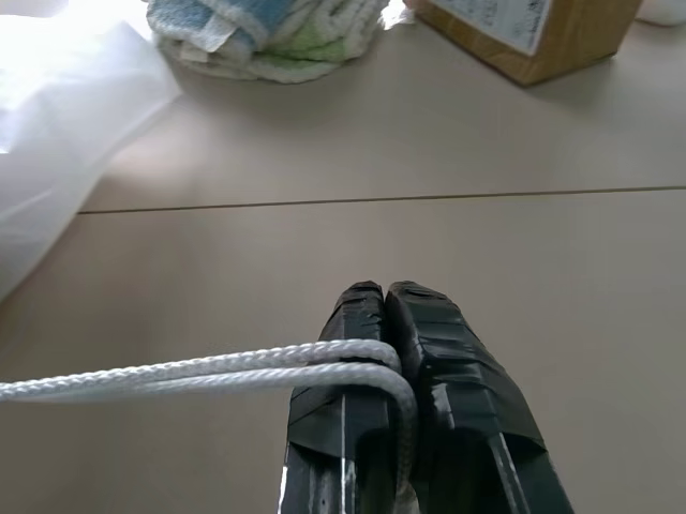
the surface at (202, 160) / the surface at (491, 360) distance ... 206 mm
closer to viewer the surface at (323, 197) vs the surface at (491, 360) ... the surface at (491, 360)
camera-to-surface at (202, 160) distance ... 232 mm
